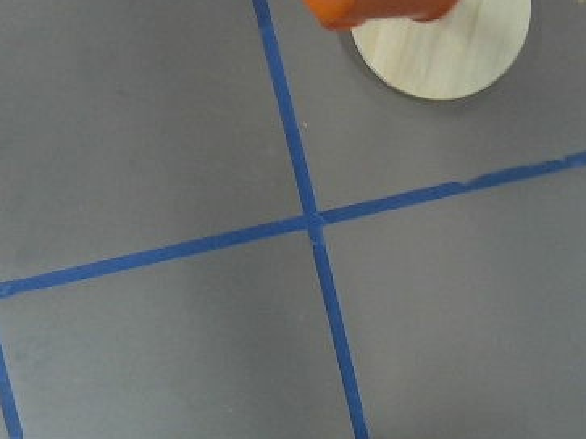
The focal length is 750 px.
how far is the spot at x=113, y=247 from the spot at x=221, y=234 in real life
Use cm.
7.6 centimetres.
How far from the camera would you say the spot at x=509, y=317 is in cm?
53.3 centimetres.
What distance separates the spot at x=221, y=234 from the camera in cm?
53.6 centimetres.
Work out how far the spot at x=436, y=247 is from the camera's viewpoint. Use cm.
53.5 centimetres.
Depth of the spot at x=447, y=113 from the viewer in cm?
53.6 centimetres.
What's the camera depth reading for the spot at x=113, y=247 in cm?
53.7 centimetres.
